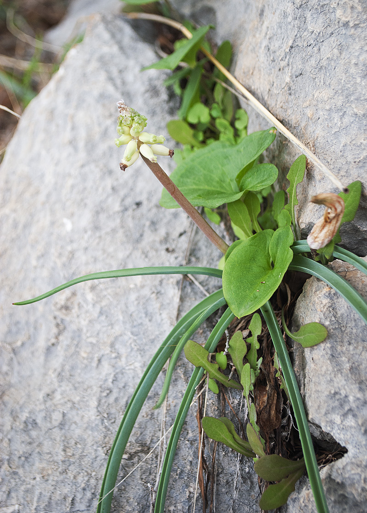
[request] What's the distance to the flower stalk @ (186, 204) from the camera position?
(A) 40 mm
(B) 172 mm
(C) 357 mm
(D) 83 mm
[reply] B
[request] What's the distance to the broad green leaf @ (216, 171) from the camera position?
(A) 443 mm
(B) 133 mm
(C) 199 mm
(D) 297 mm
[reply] C
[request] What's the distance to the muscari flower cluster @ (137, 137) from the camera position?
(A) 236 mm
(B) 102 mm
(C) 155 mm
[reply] C
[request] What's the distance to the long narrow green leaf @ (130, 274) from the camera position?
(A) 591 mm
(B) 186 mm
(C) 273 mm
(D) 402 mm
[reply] B
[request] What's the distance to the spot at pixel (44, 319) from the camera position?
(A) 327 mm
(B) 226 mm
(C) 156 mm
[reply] B
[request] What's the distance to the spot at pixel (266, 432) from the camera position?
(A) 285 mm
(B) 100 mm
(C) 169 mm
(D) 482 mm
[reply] C
